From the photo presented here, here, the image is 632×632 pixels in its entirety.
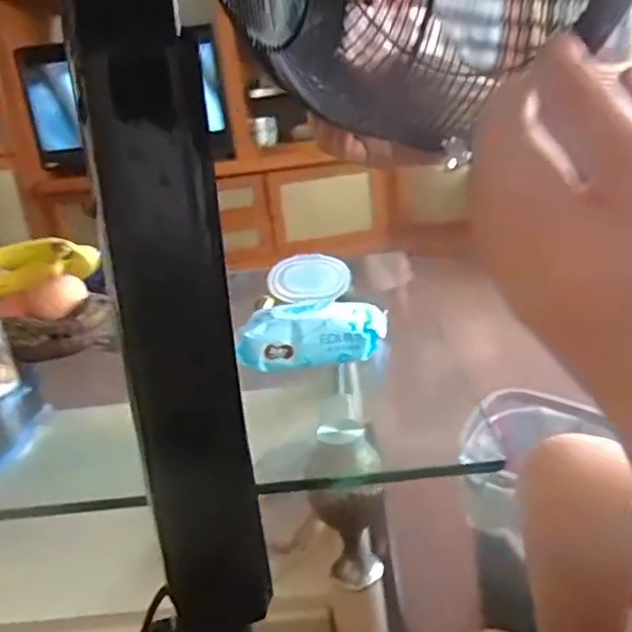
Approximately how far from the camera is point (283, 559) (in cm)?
75.0

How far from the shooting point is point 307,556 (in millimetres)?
763

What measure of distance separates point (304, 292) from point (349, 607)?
0.391 m

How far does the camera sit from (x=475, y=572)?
0.975 metres

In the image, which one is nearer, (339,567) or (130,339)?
(130,339)

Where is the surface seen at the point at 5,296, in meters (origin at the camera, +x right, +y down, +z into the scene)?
(-0.454, -0.029, 0.918)

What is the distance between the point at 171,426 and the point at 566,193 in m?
0.208

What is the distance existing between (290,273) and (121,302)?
0.554 meters

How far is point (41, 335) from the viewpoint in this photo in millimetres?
890

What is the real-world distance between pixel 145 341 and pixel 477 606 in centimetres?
85.7

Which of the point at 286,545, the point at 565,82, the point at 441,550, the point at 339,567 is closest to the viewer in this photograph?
the point at 565,82

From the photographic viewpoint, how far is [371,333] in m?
0.771

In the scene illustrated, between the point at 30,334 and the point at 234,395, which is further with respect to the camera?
the point at 30,334

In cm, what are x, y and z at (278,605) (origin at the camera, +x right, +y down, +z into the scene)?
(-4.4, 33.7, 73.2)

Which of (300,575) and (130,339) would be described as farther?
(300,575)

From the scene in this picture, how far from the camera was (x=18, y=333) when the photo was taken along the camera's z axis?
2.883 feet

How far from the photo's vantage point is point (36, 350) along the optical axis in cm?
90.1

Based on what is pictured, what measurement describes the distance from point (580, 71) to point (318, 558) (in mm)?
706

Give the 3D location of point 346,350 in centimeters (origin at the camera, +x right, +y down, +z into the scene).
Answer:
(3.8, 4.3, 76.8)

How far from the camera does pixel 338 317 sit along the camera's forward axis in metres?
0.808

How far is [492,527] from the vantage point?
0.844m

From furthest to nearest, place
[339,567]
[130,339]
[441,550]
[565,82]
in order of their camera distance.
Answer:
[441,550] > [339,567] > [130,339] > [565,82]
